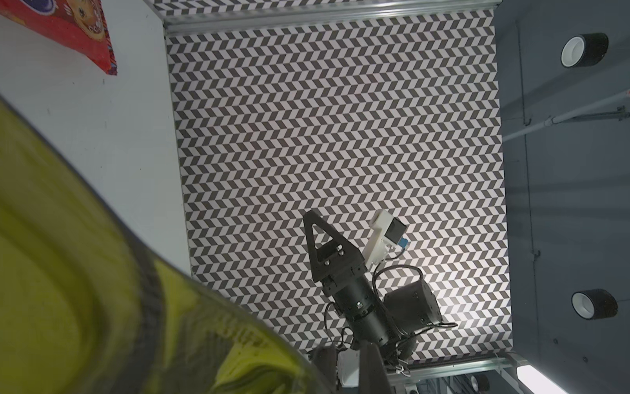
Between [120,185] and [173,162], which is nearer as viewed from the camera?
[120,185]

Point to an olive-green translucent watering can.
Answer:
[30, 258]

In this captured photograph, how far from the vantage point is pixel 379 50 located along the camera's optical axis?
30.56 inches

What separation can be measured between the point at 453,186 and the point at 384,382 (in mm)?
813

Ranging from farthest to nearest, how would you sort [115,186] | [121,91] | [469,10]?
[469,10] → [121,91] → [115,186]

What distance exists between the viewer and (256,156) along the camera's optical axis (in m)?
0.800

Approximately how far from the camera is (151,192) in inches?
25.47

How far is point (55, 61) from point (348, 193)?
65.8cm

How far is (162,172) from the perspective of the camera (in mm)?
708

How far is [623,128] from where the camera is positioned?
1.443 m

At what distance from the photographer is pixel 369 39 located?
2.549 ft

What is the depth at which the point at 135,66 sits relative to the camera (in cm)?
63.9

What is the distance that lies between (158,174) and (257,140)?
0.914ft

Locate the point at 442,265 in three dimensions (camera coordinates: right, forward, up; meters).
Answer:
(0.386, 0.786, -0.194)

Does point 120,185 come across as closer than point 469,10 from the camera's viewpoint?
Yes

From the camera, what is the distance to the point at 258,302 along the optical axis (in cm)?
80.6

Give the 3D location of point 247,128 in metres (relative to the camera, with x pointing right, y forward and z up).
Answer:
(-0.200, 0.798, 0.193)

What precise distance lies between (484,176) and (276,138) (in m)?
0.627
